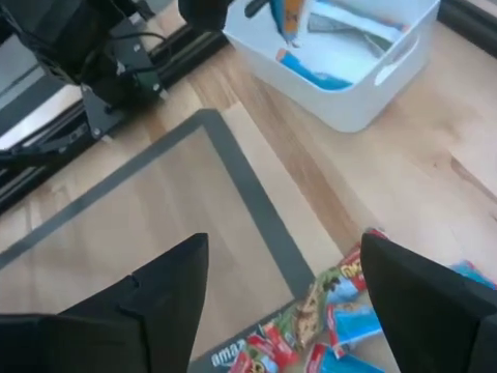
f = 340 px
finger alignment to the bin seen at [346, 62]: Right 4in / up 2in
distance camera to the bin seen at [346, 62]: 15in
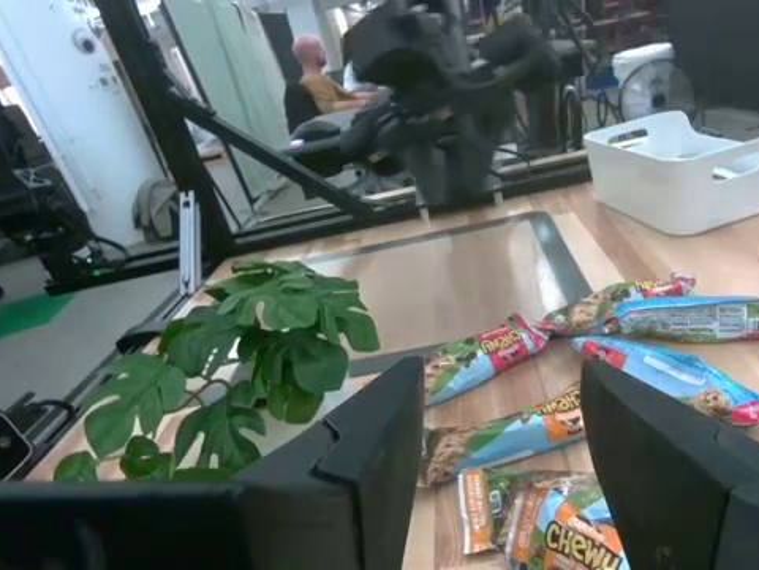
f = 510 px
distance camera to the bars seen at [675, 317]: 14in
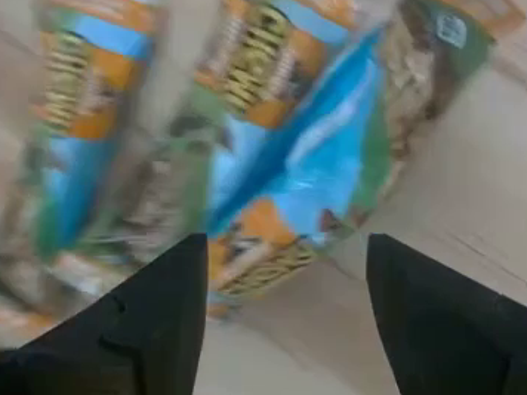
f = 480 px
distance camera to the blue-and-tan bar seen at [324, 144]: 6in
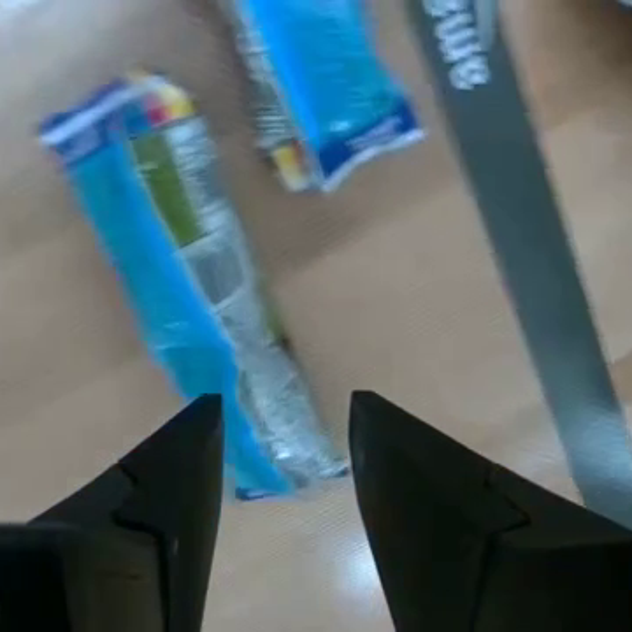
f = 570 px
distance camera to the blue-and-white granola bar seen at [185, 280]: 6in
